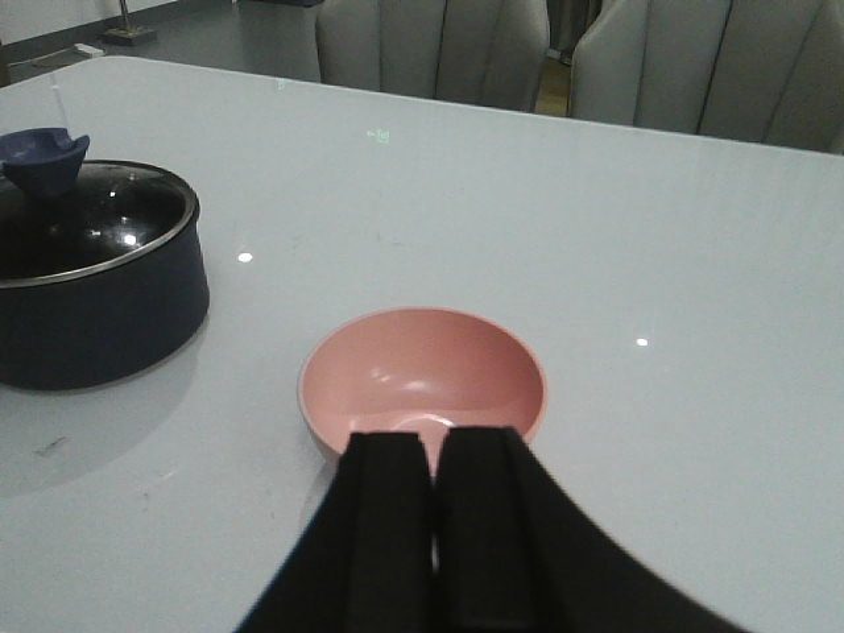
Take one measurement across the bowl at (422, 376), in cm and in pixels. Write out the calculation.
Physical size: about 13.2 cm
Edge pixels: (301, 372), (545, 403)
Size in the image = sqrt((545 - 301)^2 + (403 - 372)^2) = 246 px
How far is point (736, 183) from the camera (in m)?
0.683
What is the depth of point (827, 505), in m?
0.358
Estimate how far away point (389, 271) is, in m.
0.548
